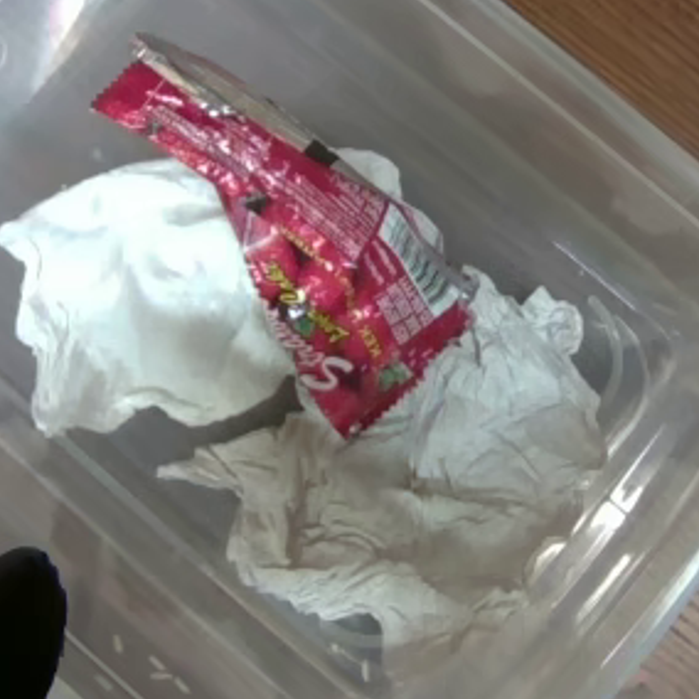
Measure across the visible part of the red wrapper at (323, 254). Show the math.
Real span: about 12.6 cm
Opposite edges: (168, 46), (416, 380)
Span in pixels = sqrt((416 - 168)^2 + (380 - 46)^2) = 416 px
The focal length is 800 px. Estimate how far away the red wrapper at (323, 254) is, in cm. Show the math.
Depth = focal length * real span / span in pixels = 800 * 12.6 / 416 = 24.2 cm
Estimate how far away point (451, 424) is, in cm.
26.3
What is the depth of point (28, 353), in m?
0.284
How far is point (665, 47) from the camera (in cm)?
29.9
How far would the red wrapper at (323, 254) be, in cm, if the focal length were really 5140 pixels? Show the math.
Depth = focal length * real span / span in pixels = 5140 * 12.6 / 416 = 155.7 cm
